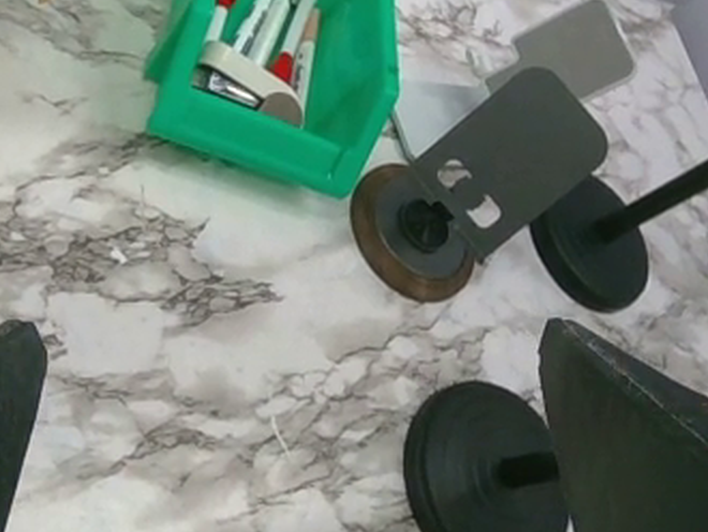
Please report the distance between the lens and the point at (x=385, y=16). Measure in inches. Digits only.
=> 18.9
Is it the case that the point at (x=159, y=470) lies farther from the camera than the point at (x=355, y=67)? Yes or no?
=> no
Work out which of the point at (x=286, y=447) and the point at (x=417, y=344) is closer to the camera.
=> point at (x=286, y=447)
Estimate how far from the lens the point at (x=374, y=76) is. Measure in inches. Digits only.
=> 18.3
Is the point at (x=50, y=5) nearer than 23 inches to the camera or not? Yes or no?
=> yes
